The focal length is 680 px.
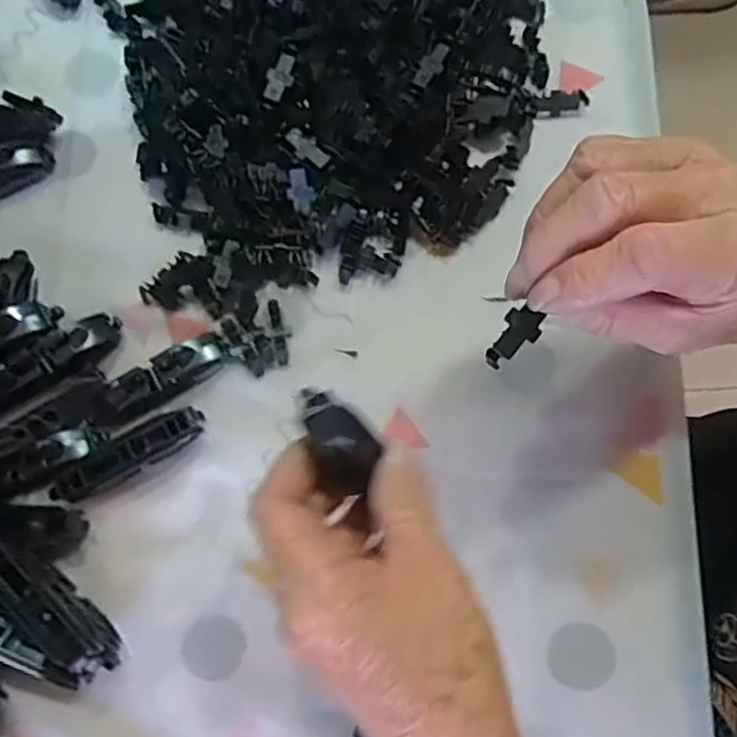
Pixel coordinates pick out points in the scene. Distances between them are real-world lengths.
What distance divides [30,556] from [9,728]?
0.279ft

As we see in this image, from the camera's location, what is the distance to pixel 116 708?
33.3 centimetres

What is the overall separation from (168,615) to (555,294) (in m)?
0.251

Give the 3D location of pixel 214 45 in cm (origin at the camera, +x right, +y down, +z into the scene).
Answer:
(-8.1, -17.3, 39.1)

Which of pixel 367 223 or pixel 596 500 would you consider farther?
pixel 367 223

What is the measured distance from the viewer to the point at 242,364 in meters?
0.370

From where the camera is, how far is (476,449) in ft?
1.123

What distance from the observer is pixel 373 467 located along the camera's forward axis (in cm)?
26.0

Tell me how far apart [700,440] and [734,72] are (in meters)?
0.848

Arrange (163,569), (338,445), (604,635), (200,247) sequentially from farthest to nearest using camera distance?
(200,247) > (163,569) > (604,635) > (338,445)

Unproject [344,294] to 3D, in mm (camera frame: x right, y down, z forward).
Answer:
(-12, -39, 377)

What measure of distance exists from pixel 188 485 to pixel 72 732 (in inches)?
5.08

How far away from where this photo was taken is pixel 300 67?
0.380 metres

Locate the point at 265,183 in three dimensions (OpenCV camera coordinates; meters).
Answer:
(-0.054, -0.097, 0.376)

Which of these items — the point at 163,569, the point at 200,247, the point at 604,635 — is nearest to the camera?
the point at 604,635

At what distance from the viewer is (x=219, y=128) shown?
15.42 inches

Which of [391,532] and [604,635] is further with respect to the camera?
[604,635]

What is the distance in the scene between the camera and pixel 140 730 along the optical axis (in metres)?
0.329

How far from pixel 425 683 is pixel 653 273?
150mm

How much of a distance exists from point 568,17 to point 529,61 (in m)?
0.039

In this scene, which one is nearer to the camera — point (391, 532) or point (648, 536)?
point (391, 532)

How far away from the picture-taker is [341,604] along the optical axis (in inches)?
8.64

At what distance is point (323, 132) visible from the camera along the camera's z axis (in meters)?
0.378
